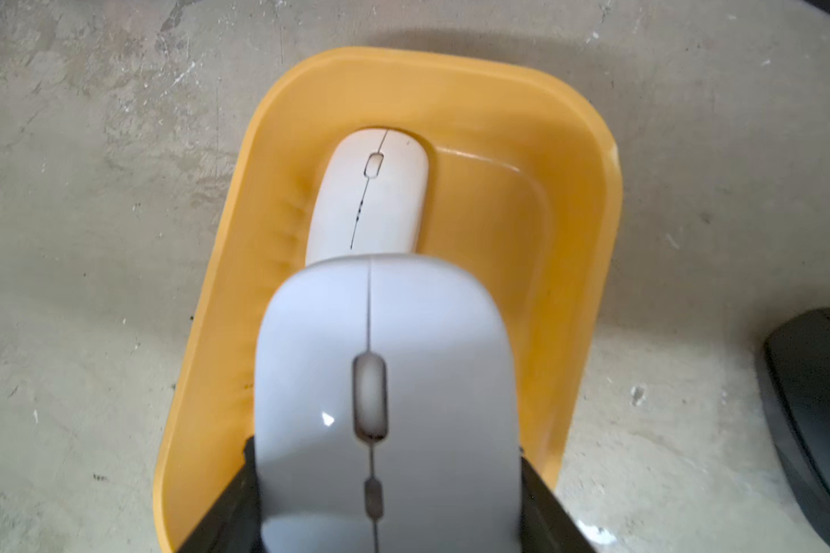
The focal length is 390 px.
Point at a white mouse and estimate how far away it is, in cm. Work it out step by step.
Location: (369, 204)
Edges: (319, 191), (422, 210)
Size in pixels = √((422 - 319)² + (210 - 191)²) = 105 px
True size ≈ 5.7 cm
Depth = focal length × true size / size in pixels = 390 × 5.7 / 105 = 21.2 cm
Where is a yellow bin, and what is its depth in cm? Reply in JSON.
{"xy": [525, 178], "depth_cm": 20.8}
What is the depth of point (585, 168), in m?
0.157
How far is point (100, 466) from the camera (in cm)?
27.1
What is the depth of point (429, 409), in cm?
7.2
